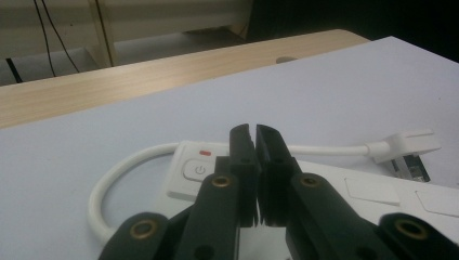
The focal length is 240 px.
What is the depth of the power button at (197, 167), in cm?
14.4
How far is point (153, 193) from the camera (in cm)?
14.8
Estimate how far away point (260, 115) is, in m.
0.220
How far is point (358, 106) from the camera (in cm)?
25.2
